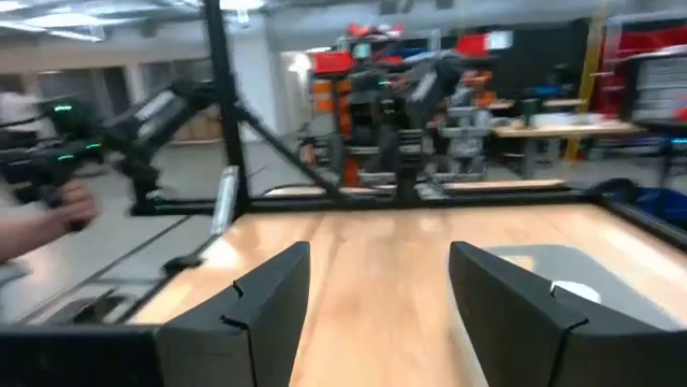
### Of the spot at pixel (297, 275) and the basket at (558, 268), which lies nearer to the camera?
It looks like the spot at pixel (297, 275) is nearer.

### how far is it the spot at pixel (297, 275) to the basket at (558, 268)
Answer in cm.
Around 36.3 centimeters, point to point.

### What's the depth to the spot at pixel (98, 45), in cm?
467.8 centimeters, roughly.

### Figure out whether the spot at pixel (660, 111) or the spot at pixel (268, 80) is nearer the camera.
It looks like the spot at pixel (660, 111) is nearer.

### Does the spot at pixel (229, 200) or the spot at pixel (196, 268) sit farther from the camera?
My answer is the spot at pixel (229, 200).

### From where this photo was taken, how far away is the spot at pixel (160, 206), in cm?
The depth is 79.3 centimeters.

